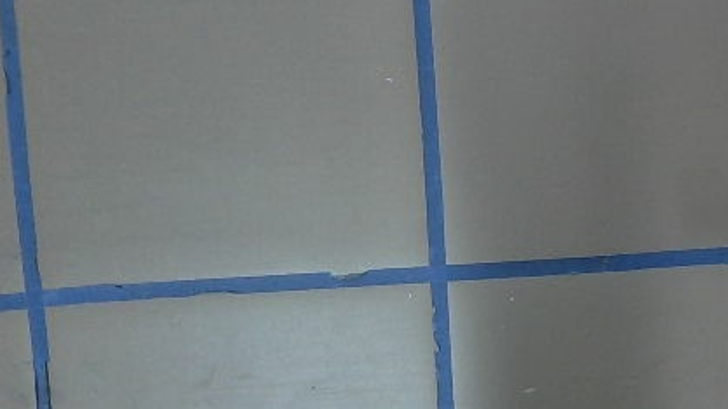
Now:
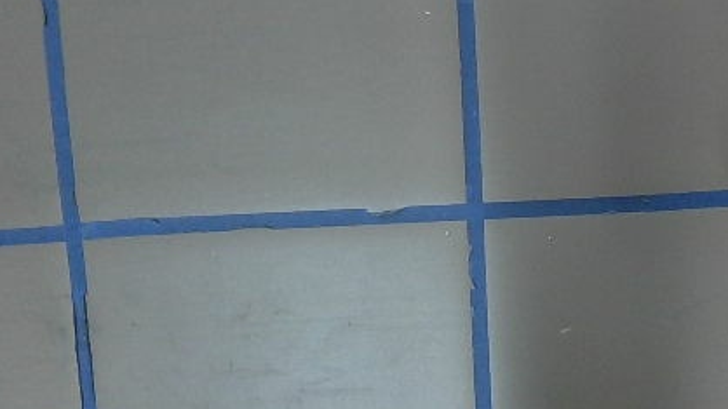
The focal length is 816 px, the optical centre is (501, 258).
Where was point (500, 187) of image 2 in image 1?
[463, 249]
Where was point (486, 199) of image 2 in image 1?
[449, 261]
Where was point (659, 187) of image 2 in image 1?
[619, 247]
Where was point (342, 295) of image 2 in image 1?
[306, 358]
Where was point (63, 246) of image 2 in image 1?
[25, 313]
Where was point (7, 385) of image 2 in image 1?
out of view
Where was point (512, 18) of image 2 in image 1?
[473, 84]
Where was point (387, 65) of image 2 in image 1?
[350, 131]
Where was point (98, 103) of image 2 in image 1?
[60, 171]
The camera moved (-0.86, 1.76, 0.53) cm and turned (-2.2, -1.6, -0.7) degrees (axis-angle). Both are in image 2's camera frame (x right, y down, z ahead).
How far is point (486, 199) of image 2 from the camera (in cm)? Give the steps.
Match in image 1: (449, 261)
Lens distortion: small
With the camera's turn undone = (449, 261) rotated by (2.2, 1.6, 0.7) degrees = (472, 229)
Disparity in y = 229 - 199 = 30 px
Pixels from centre = 229 - 258 = -29 px
Depth = (focal length * move down - pixels from centre * move ahead) / disparity = (816 * 1.76 - (-29) * 0.53) / 30 = (1436.16 - (-15.37)) / 30 = 1451.53 / 30 = 48.4 cm
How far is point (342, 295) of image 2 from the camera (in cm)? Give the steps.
Match in image 1: (306, 358)
Lens distortion: small
With the camera's turn undone = (306, 358) rotated by (2.2, 1.6, 0.7) degrees = (330, 324)
Disparity in y = 324 - 295 = 29 px
Pixels from centre = 324 - 258 = 66 px
Depth = (focal length * move down - pixels from centre * move ahead) / disparity = (816 * 1.76 - 66 * 0.53) / 29 = (1436.16 - 34.98) / 29 = 1401.18 / 29 = 48.3 cm
